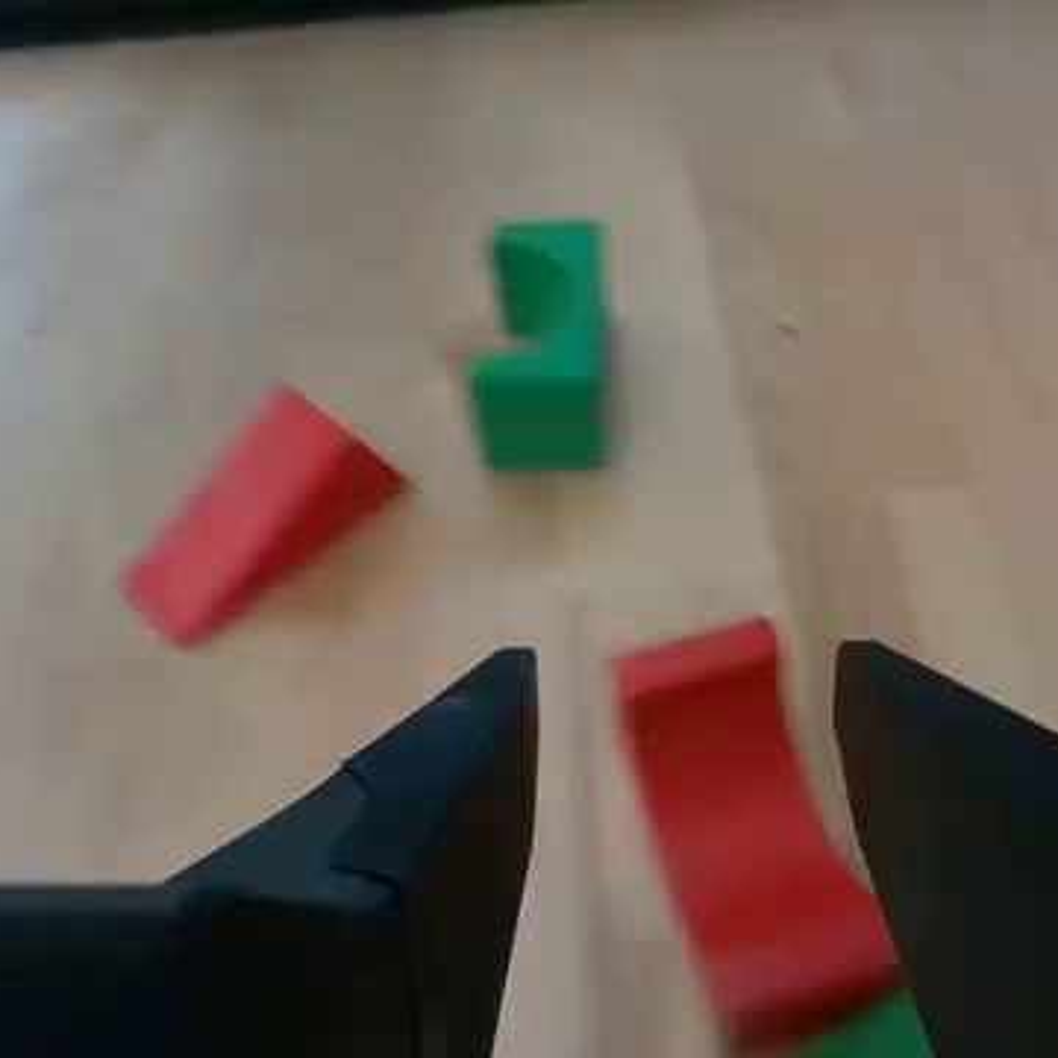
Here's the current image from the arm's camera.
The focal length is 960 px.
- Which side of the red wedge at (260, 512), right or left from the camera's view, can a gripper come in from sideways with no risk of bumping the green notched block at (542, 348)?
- Left.
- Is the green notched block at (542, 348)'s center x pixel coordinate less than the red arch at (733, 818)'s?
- Yes.
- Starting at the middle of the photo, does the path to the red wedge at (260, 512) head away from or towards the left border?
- Towards.
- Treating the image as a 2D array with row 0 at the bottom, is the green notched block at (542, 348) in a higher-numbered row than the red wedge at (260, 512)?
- Yes.
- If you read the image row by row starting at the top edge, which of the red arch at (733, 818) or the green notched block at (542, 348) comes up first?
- The green notched block.
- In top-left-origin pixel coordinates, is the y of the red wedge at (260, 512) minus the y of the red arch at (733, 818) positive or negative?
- Negative.
